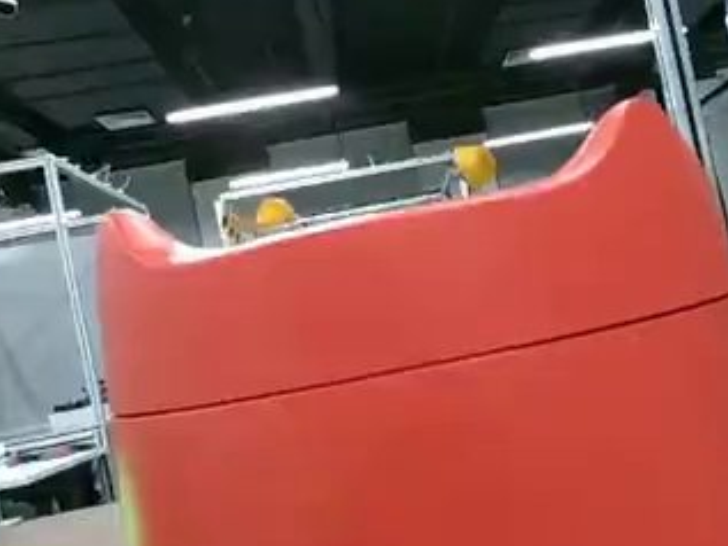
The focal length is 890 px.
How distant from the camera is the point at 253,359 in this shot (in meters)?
0.176

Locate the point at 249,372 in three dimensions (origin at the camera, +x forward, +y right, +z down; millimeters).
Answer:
(176, -22, 20)

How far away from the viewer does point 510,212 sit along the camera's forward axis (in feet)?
0.552

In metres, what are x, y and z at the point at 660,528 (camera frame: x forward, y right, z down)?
(0.168, 0.059, 0.051)

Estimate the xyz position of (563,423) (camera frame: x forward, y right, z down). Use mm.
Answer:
(166, 38, 29)

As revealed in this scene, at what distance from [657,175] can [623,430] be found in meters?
0.056

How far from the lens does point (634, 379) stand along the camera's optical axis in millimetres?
171

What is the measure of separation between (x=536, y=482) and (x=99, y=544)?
0.882 metres

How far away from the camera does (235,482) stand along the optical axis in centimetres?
17.8

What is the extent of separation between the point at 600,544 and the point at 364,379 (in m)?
0.056

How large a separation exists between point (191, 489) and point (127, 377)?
3.2 centimetres

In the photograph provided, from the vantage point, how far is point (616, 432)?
16.8 cm

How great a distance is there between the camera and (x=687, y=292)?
0.181 meters

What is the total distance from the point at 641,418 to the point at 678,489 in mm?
17

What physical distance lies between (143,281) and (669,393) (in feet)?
0.369

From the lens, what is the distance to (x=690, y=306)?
18.0 centimetres

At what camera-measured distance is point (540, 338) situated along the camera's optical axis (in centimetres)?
16.6

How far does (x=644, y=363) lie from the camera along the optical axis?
172 mm
